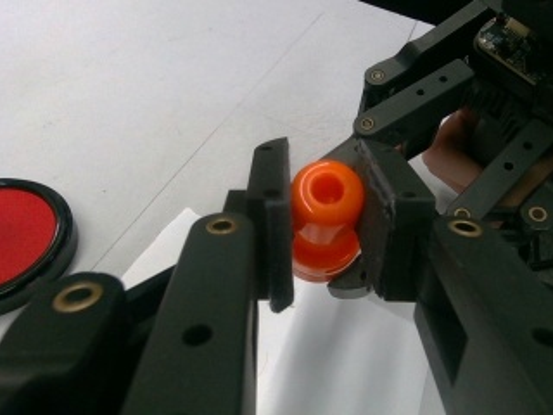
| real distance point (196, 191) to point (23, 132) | 10.9 centimeters. |
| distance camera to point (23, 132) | 22.8 centimeters. |
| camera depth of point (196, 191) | 21.9 centimeters. |
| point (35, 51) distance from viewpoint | 27.7 centimeters. |
